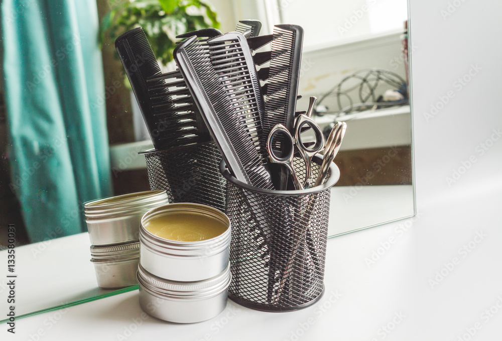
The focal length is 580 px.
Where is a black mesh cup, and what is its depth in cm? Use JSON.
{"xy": [278, 241], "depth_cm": 43.1}
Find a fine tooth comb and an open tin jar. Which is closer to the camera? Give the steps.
Fine tooth comb: pixel (283, 86), depth ≈ 46.6 cm
Open tin jar: pixel (184, 242), depth ≈ 40.7 cm
Depths: 40.7 < 46.6
Closer to the camera: open tin jar
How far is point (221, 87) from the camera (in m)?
0.425
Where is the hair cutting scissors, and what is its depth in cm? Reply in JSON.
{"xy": [297, 143], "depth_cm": 45.1}
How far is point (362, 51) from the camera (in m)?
0.604
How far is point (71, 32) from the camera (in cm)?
46.1
